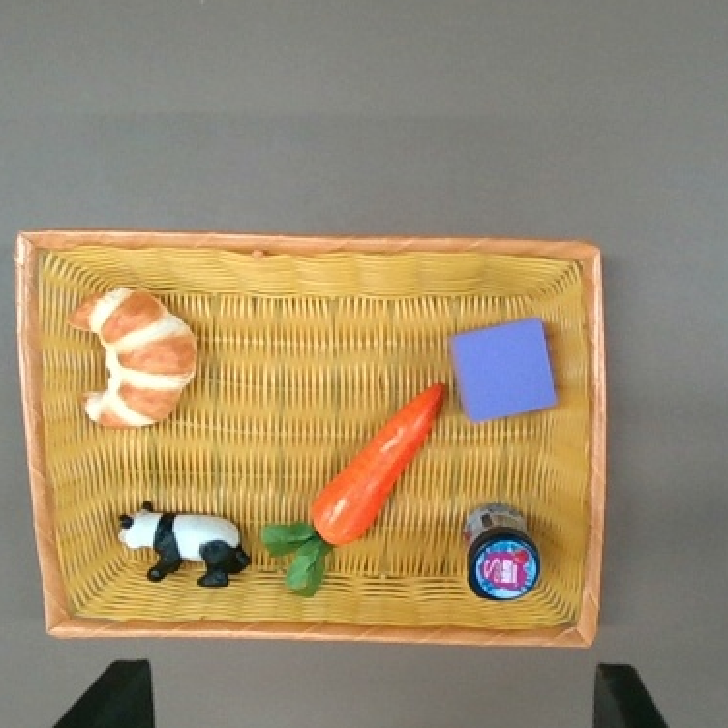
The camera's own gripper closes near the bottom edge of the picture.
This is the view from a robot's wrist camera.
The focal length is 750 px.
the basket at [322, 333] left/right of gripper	Left
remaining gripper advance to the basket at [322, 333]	41 cm
